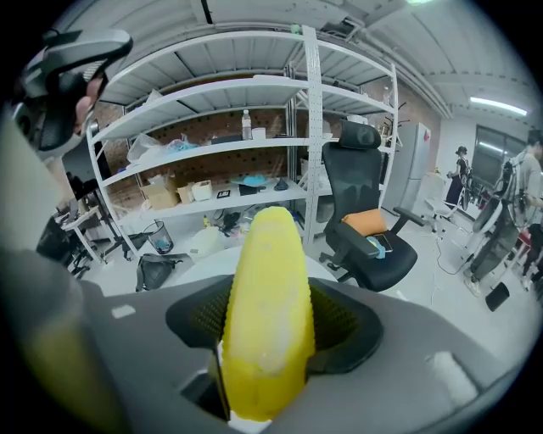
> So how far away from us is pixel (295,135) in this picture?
129 cm
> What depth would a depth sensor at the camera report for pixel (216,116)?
111 cm
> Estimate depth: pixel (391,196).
161 cm
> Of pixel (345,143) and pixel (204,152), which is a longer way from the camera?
pixel (204,152)
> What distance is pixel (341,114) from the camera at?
127 cm
